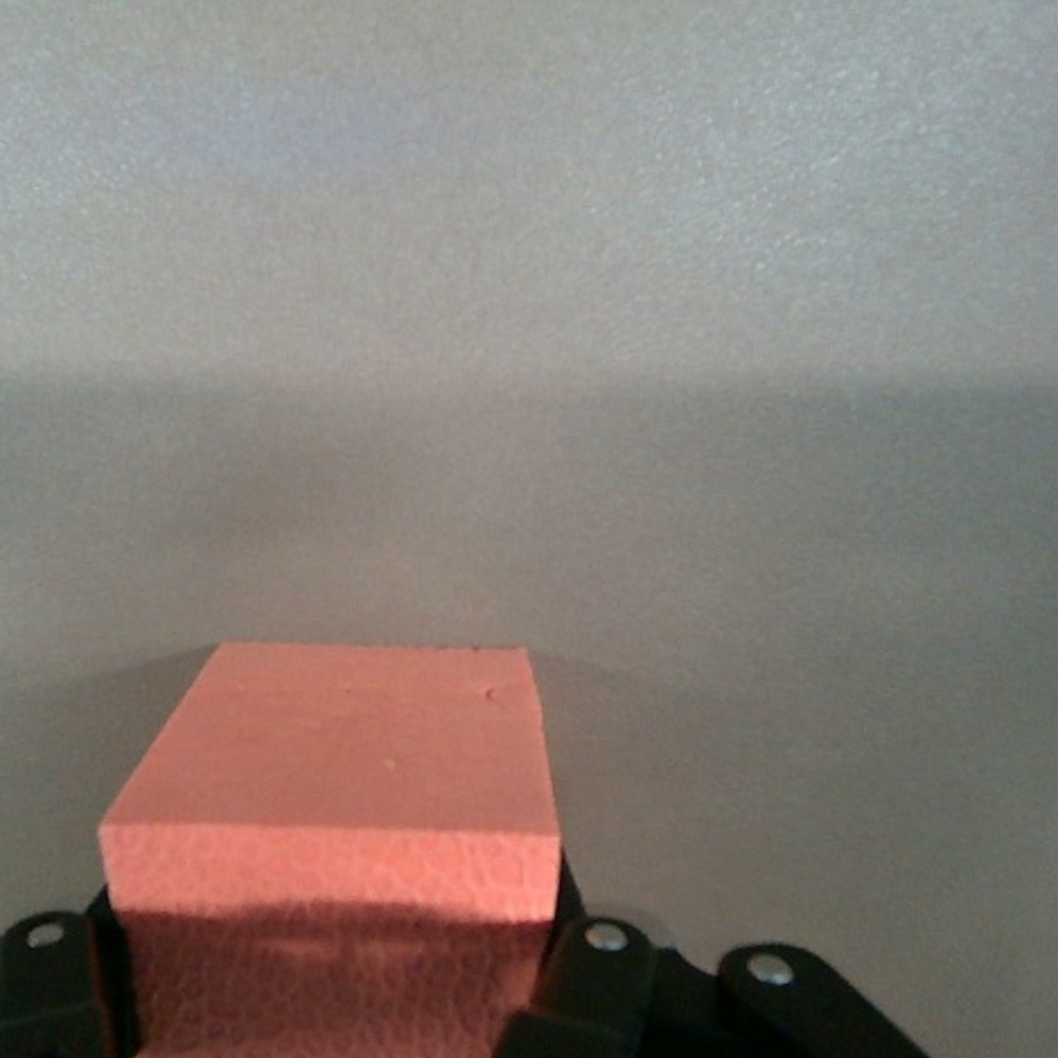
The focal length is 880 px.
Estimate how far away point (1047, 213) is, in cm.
14.3
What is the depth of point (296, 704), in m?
0.146
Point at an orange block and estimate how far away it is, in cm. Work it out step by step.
Position in the image: (330, 840)
Opposite edges: (104, 862), (558, 862)
Size in pixels = 558 - 104 = 454 px
Physical size: about 6.1 cm
Distance = focal length * physical size / size in pixels = 880 * 6.1 / 454 = 11.8 cm
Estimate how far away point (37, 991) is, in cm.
9.8
